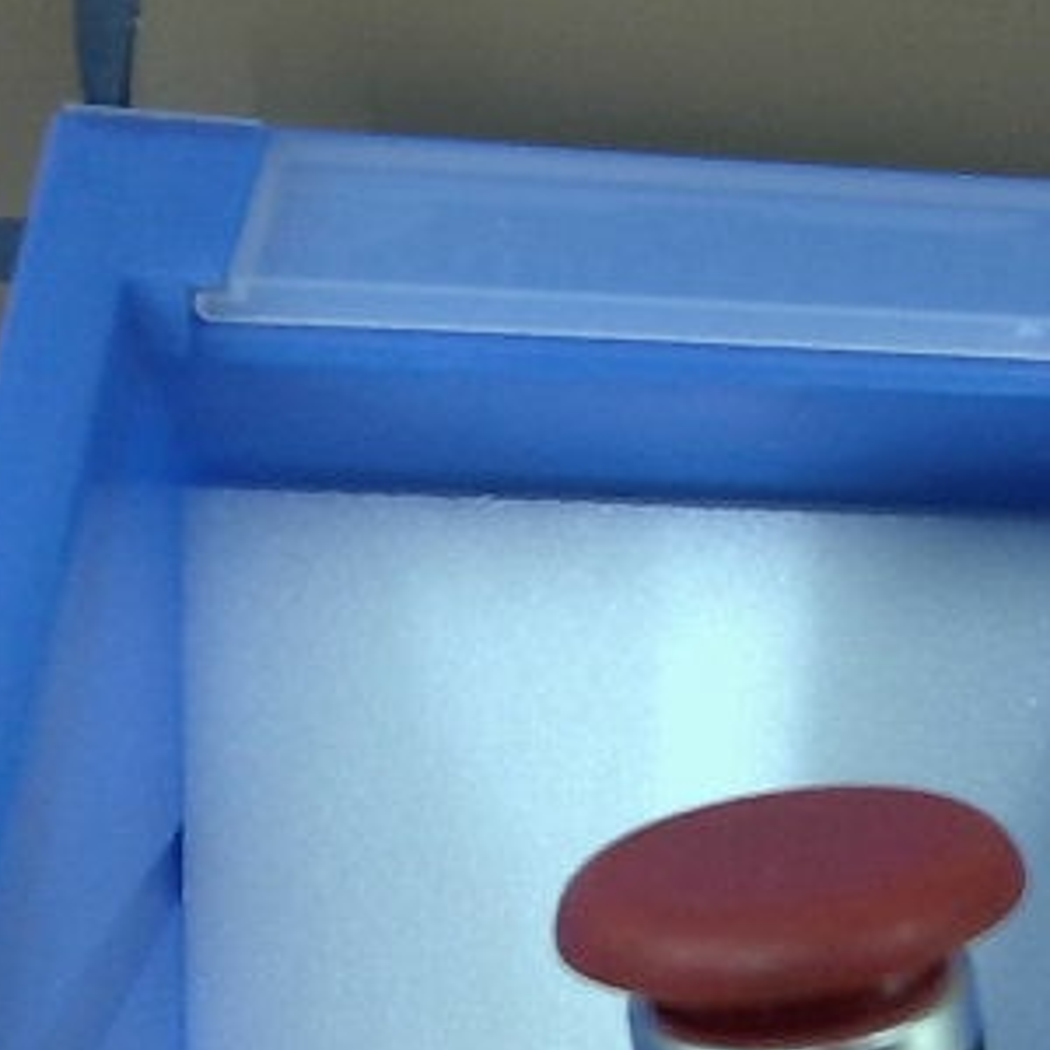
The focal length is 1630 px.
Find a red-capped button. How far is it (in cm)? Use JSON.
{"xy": [778, 918], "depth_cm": 13.3}
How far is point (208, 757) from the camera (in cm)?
24.9
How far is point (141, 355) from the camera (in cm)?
20.5
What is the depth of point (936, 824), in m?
0.148
